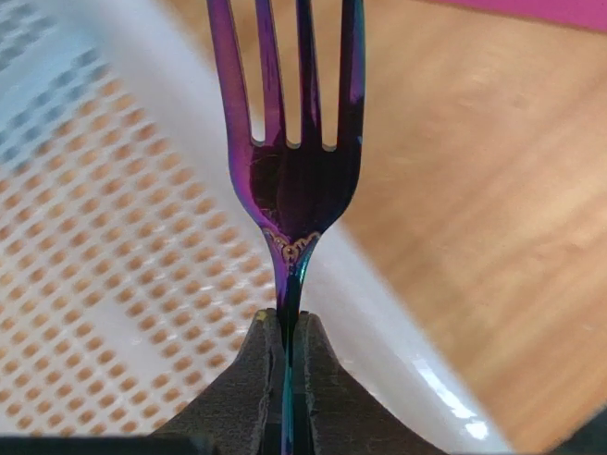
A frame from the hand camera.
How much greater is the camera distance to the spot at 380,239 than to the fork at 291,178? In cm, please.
17.4 cm
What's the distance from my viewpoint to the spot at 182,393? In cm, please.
32.5 cm
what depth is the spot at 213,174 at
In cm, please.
31.1 cm
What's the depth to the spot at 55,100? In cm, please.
31.3 cm
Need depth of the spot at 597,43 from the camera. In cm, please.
29.3 cm
